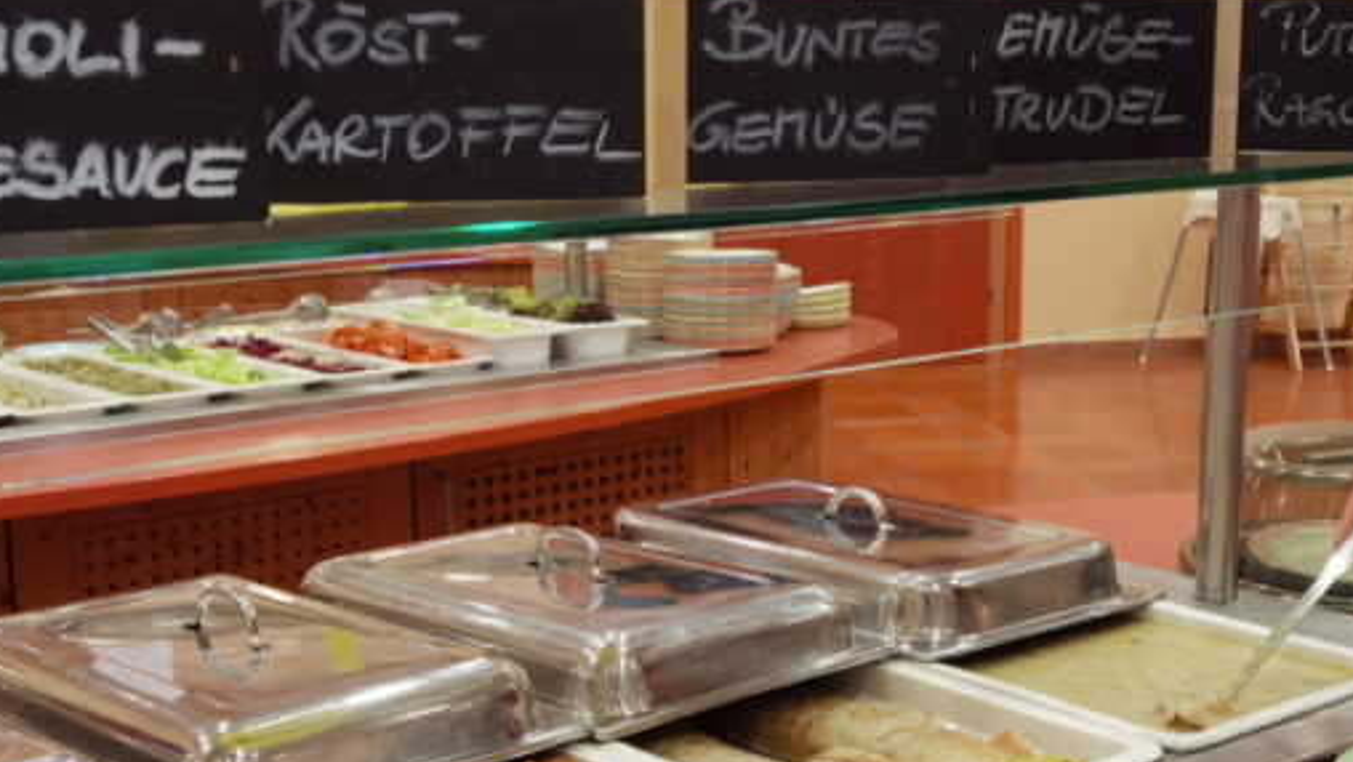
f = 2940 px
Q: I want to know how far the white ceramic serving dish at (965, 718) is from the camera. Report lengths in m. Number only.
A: 2.14
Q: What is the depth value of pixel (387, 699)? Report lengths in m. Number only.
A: 1.91
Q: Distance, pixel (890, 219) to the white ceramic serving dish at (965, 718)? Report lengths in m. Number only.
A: 0.41
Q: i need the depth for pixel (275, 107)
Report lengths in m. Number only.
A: 1.70
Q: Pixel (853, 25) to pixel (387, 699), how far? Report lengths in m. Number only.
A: 0.54
